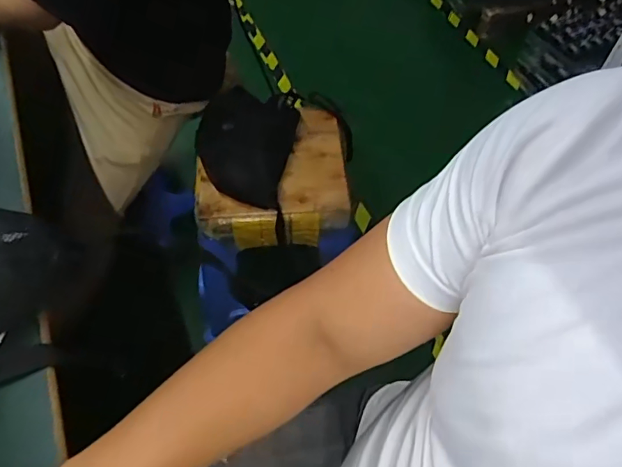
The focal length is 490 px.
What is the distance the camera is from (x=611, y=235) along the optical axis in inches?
8.34

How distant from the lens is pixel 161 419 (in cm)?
39.0

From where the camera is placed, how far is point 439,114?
2.036 meters

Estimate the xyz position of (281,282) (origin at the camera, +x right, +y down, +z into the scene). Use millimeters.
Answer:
(-61, 100, 1013)

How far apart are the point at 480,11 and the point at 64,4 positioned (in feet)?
4.739

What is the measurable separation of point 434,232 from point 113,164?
84.2 centimetres

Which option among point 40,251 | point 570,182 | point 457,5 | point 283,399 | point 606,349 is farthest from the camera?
point 457,5

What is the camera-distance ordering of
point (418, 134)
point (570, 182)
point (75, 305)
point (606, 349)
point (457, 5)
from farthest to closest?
point (418, 134) > point (457, 5) > point (75, 305) > point (570, 182) > point (606, 349)

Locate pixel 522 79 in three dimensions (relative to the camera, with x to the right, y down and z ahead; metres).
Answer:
(0.753, -0.549, 1.735)

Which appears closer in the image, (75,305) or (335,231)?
(335,231)

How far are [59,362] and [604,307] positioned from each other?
478 millimetres

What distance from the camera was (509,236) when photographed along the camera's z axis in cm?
24.9

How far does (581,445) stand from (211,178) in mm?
791

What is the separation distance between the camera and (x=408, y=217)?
32.0 cm

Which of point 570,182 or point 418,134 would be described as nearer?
point 570,182

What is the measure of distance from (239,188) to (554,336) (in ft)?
2.396

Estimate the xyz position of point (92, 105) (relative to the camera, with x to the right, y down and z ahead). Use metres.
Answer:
(-0.426, -0.249, 0.977)

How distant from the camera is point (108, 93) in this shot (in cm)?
94.6

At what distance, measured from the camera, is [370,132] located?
2165 millimetres

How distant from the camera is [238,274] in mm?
997

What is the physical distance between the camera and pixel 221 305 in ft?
3.887

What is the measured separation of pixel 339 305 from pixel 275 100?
0.725m

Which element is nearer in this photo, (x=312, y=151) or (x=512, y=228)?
(x=512, y=228)
